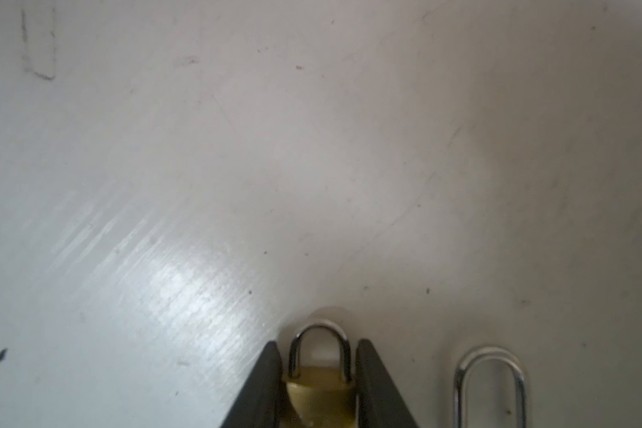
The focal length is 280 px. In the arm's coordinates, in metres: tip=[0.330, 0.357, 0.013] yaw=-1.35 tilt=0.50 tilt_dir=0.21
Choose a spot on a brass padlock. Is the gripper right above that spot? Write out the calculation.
Brass padlock: pixel (319, 404)
Going straight down, the gripper lands at: (316, 356)
Error right in the picture: about 0.000 m
Error up in the picture: about -0.008 m
Picture right, in the arm's axes = (cos(yaw), sin(yaw)) = (cos(-1.35), sin(-1.35)) = (0.219, -0.976)
Picture up, in the arm's axes = (-sin(yaw), cos(yaw)) = (0.976, 0.219)
Move = error right * picture right + error up * picture up = 0.000 * (0.219, -0.976) + (-0.008) * (0.976, 0.219) = (-0.008, -0.002) m
Goal = tip + move = (0.330, 0.357) + (-0.008, -0.002) = (0.322, 0.355) m
Length of the move = sqrt((-0.008)^2 + (-0.002)^2) = 0.008 m
Lined up (within 0.02 m)? 0.008 < 0.02, so yes
